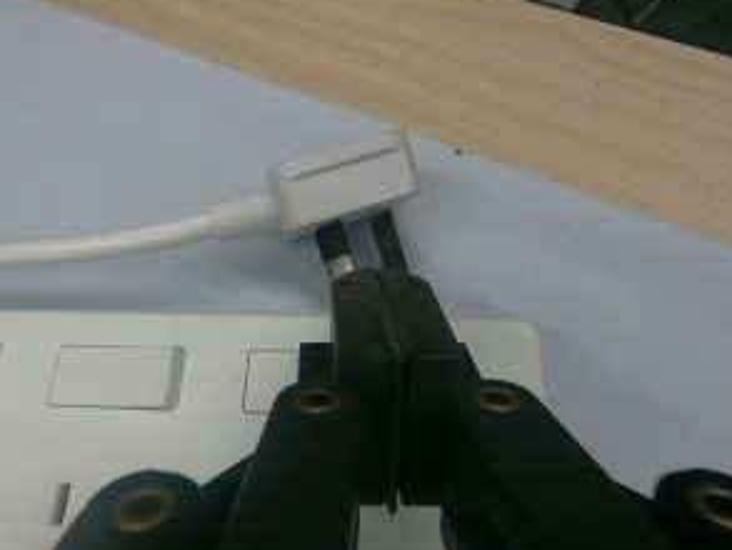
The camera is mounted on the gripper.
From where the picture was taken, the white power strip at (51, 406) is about 11.3 cm away.
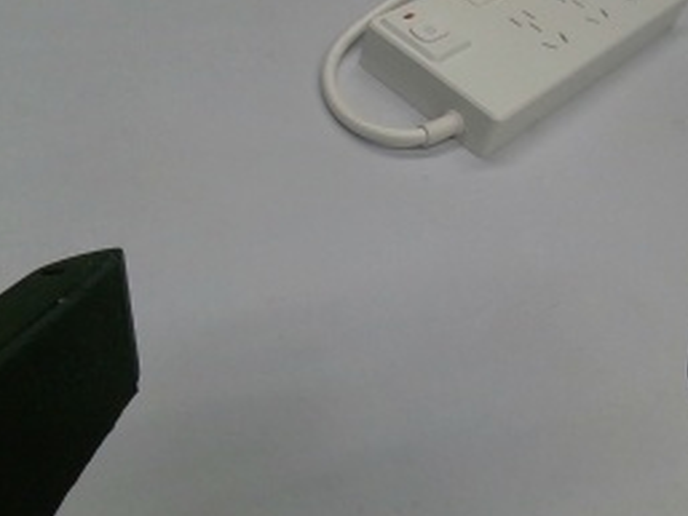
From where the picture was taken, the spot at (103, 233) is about 22.6 cm away.
